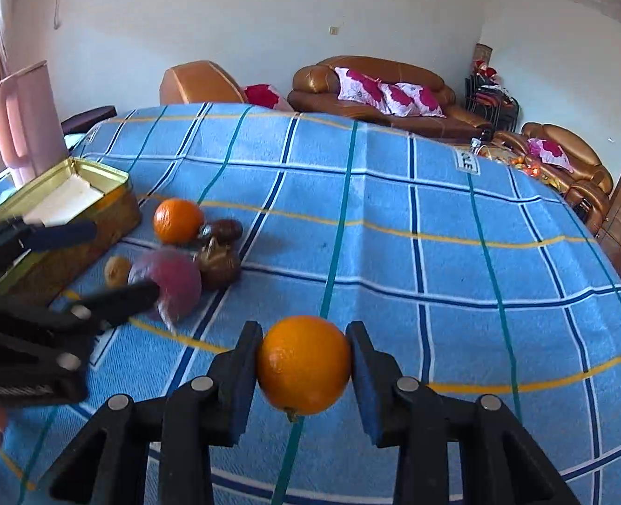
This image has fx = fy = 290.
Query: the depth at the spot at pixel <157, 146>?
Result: 361 millimeters.
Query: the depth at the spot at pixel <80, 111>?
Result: 1617 millimeters.
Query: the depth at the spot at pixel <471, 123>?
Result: 2567 millimeters.
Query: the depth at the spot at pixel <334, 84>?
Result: 2151 millimeters.
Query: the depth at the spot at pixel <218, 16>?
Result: 1691 millimeters.
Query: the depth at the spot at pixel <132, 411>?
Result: 59 millimeters.
